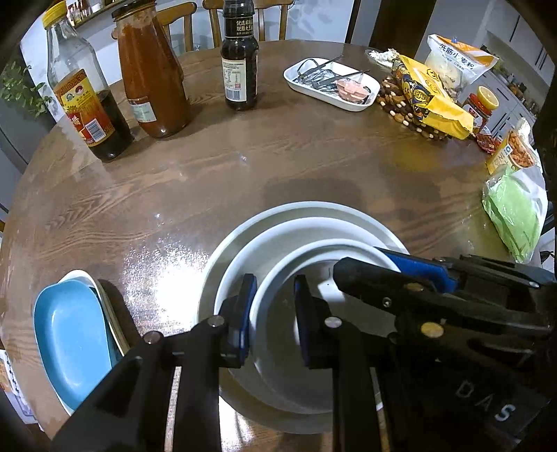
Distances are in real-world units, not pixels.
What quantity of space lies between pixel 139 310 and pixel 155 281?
0.104 feet

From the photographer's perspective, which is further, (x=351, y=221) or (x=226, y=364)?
(x=351, y=221)

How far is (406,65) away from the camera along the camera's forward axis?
24.4 cm

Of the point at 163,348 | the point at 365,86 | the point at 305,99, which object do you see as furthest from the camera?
the point at 365,86

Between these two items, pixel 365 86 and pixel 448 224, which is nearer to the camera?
pixel 448 224

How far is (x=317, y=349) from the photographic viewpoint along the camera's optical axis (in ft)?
0.22

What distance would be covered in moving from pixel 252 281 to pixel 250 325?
2.6 cm

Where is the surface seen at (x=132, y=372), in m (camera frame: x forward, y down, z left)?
(0.047, 0.049, 0.050)

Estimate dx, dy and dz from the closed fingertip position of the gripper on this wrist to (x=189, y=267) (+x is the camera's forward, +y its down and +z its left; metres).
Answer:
(0.035, -0.001, 0.075)

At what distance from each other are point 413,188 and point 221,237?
0.723 ft

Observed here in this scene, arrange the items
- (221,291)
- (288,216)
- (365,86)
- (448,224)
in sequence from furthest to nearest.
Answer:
1. (365,86)
2. (448,224)
3. (288,216)
4. (221,291)

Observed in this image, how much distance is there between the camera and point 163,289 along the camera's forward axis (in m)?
0.16

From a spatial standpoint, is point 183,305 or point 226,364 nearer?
point 226,364

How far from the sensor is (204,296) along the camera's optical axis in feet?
0.35

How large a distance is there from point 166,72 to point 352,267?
246 mm

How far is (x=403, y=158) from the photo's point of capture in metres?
0.24

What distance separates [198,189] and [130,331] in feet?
0.50

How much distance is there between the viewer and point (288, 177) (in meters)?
0.21

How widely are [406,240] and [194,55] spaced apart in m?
0.56

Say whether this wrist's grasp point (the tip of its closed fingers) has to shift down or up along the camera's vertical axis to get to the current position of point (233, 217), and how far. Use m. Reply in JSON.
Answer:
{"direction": "up", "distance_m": 0.044}

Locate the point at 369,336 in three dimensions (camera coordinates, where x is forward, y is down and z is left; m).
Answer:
(0.071, 0.043, -0.035)

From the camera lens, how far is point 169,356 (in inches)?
2.46

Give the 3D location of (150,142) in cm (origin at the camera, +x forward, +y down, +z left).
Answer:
(22.4, -11.1, 16.8)

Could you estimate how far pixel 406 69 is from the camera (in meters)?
0.24

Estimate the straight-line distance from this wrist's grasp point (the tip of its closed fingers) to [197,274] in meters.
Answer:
0.08

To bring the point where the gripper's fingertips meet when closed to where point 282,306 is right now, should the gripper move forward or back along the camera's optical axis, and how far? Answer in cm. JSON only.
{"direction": "back", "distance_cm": 2.5}

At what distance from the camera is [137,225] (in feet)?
0.58
